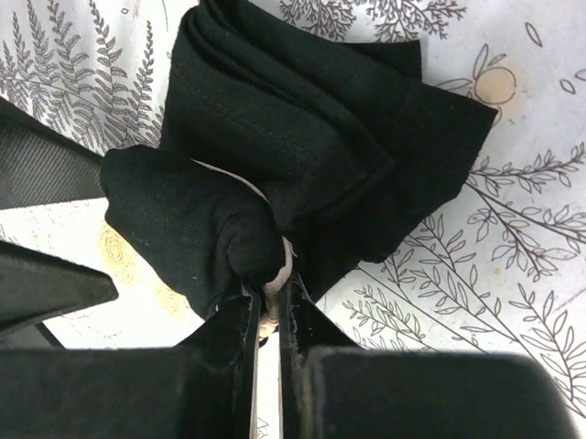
point (191,246) depth (from camera) ... 0.13 metres
far object point (515,91) vs point (361,336) ... point (361,336)
point (122,130) compared to point (368,260), nearer ... point (368,260)
point (515,91) ↔ point (361,336) distance ... 0.10 metres
